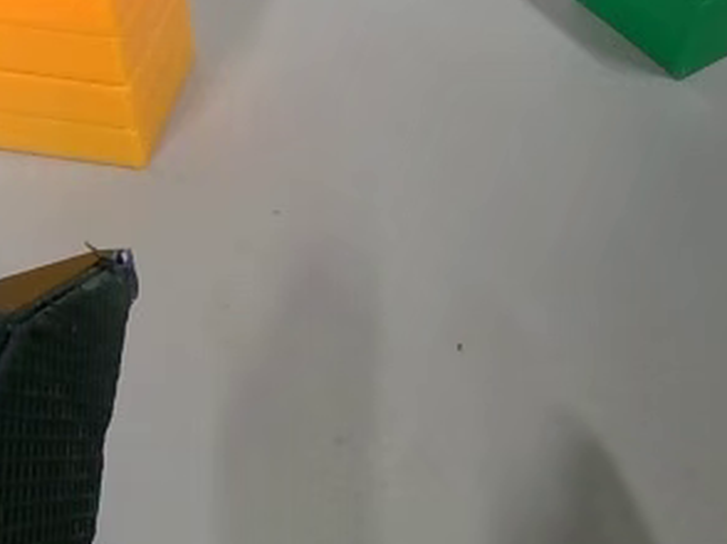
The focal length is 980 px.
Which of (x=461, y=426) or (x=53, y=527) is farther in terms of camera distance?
(x=461, y=426)

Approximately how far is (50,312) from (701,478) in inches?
3.61

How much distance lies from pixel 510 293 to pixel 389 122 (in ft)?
0.144

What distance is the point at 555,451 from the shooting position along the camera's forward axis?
135 mm

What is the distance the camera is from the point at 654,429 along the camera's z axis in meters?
0.137

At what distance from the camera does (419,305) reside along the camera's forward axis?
0.152 m

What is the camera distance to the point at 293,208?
6.53 inches

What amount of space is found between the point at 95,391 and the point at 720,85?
0.469ft

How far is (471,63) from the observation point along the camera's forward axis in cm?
18.9

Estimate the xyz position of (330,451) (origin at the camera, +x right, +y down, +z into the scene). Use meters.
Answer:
(-0.005, 0.025, 0.136)

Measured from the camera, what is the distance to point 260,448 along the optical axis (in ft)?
0.445

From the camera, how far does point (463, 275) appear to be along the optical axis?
0.512ft

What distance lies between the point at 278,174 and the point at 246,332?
1.35 inches

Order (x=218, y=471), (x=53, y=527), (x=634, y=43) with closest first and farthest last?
1. (x=53, y=527)
2. (x=218, y=471)
3. (x=634, y=43)

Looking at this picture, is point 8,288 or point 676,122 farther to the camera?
point 676,122

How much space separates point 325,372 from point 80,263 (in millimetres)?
55

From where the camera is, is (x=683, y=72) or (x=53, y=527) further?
(x=683, y=72)

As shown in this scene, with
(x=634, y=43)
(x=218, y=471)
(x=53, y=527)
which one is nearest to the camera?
(x=53, y=527)

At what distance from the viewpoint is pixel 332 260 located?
158mm

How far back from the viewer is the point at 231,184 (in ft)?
0.554

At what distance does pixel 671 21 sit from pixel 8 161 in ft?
0.398

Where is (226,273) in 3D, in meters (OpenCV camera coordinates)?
(-0.022, 0.000, 0.157)

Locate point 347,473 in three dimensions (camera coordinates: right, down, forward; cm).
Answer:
(-0.2, 2.7, 13.4)
